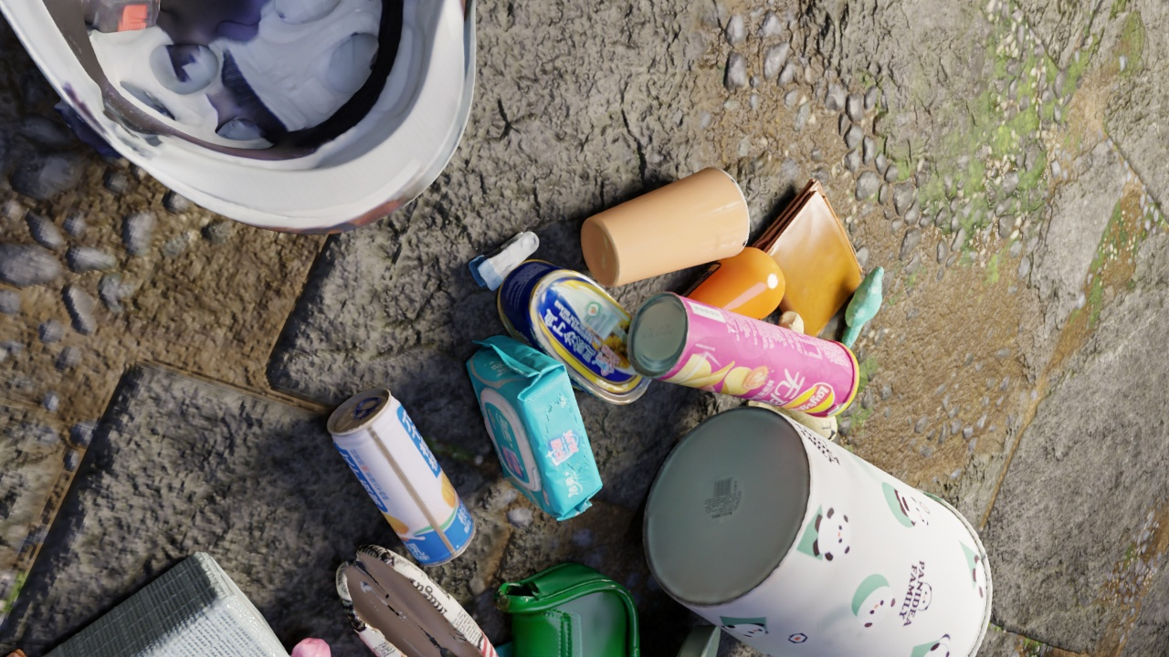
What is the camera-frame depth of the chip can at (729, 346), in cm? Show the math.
Opposite edges: (630, 324), (856, 393)
Actual size across the line of sight ≈ 19.7 cm
Apparent size = √((856 − 630)² + (393 − 324)²) = 236 px
Focal length ≈ 840 px
Distance from the camera = focal length × actual size / apparent size = 840 × 19.7 / 236 = 70.1 cm
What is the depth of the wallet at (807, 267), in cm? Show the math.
Opposite edges: (810, 180), (816, 335)
Actual size across the line of sight ≈ 15.3 cm
Apparent size = √((816 − 810)² + (335 − 180)²) = 155 px
Distance from the camera = focal length × actual size / apparent size = 840 × 15.3 / 155 = 82.9 cm
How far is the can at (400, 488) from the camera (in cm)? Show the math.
Opposite edges: (349, 399), (456, 558)
Actual size across the line of sight ≈ 14.0 cm
Apparent size = √((456 − 349)² + (558 − 399)²) = 192 px
Distance from the camera = focal length × actual size / apparent size = 840 × 14.0 / 192 = 61.2 cm
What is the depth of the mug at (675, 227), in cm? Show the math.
Opposite edges: (588, 267), (746, 201)
Actual size across the line of sight ≈ 14.1 cm
Apparent size = √((746 − 588)² + (267 − 201)²) = 171 px
Distance from the camera = focal length × actual size / apparent size = 840 × 14.1 / 171 = 69.3 cm
